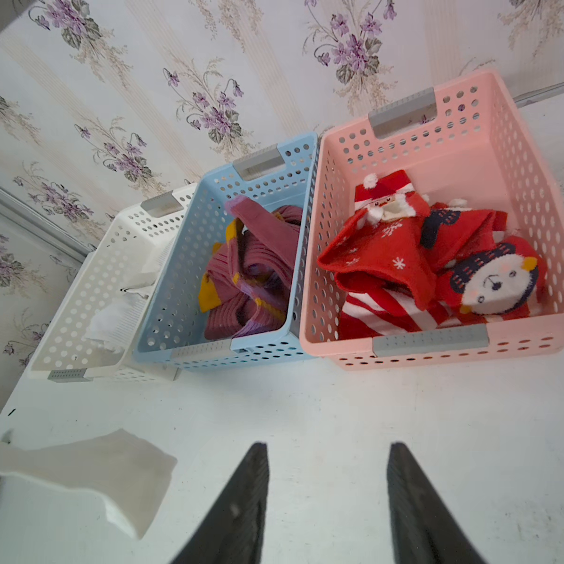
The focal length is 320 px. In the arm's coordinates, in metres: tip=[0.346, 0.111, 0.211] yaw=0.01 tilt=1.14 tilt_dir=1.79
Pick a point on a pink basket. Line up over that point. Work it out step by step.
Pink basket: pixel (471, 155)
Where the gripper would land: (434, 501)
Gap right in the picture ~ 0.115 m
Gap up in the picture ~ 0.344 m
Picture right, in the arm's axes = (cos(yaw), sin(yaw)) = (cos(0.01), sin(0.01)) = (1.000, 0.010)
Picture up, in the arm's axes = (-sin(yaw), cos(yaw)) = (-0.010, 1.000)
Move = gap right * picture right + gap up * picture up = 0.115 * (1.000, 0.010) + 0.344 * (-0.010, 1.000) = (0.112, 0.345) m
Goal = tip + move = (0.346, 0.111) + (0.112, 0.345) = (0.458, 0.456) m
Distance to move = sqrt(0.112**2 + 0.345**2) = 0.363 m
Lined up before moving (within 0.02 m)? 0.363 >= 0.02, so no
